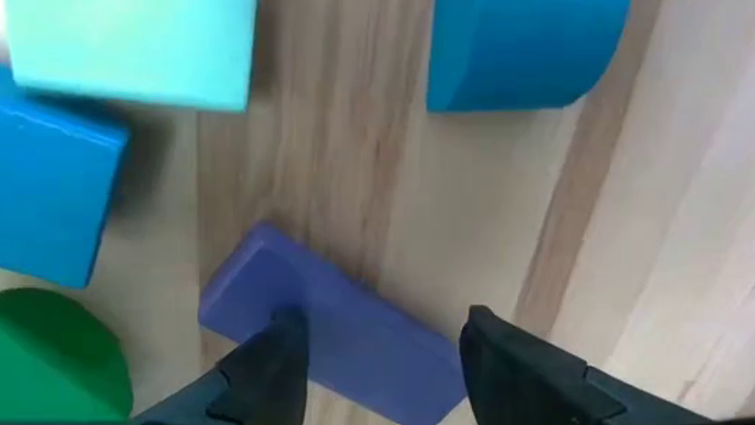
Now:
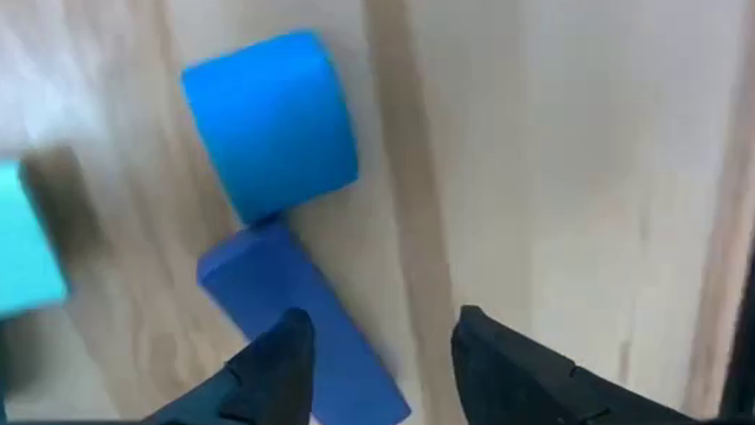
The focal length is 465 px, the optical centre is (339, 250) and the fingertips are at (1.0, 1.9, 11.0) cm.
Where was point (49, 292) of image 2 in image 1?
[229, 96]
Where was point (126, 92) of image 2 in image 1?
out of view
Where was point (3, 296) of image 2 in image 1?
[173, 81]
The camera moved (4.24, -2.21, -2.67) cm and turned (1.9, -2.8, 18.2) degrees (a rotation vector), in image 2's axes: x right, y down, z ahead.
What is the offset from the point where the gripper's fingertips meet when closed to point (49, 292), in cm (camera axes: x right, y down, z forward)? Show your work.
Match in image 1: (229, 96)
Lens distortion: small
Corrected for the turn = (229, 96) rotated by (-1.9, 2.8, -18.2) degrees = (214, 152)
Parallax in x = 214 - 49 = 165 px
Pixels from centre = 214 - 339 = -125 px
Depth = (focal length * move right - pixels from centre * move ahead) / parallax = (465 * 4.24 - (-125) * (-2.67)) / 165 = (1971.6 - 333.75) / 165 = 1637.85 / 165 = 9.9 cm
Right of the camera = (x - centre x) * depth / focal length = (49 - 339) * 9.9 / 465 = -6.2 cm
Down from the camera = (y - centre y) * depth / focal length = (292 - 250) * 9.9 / 465 = 0.9 cm
From the fingertips = (right, down, depth) - fingertips = (-6.2, 0.9, 9.9) - (1.0, 1.9, 11.0) = (-7.2, -1.0, -1.1) cm
If I closed now, would that point be between the fingertips? no
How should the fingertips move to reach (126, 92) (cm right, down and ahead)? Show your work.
Match in image 1: out of view, so can't triangulate
Depth ≈ 10.1 cm
Right of the camera = (x - centre x) * depth / focal length = (126 - 339) * 10.1 / 465 = -4.6 cm
Down from the camera = (y - centre y) * depth / focal length = (92 - 250) * 10.1 / 465 = -3.4 cm
From the fingertips = (right, down, depth) - fingertips = (-4.6, -3.4, 10.1) - (1.0, 1.9, 11.0) = (-5.6, -5.3, -0.9) cm
If I closed now, would that point be between the fingertips? no
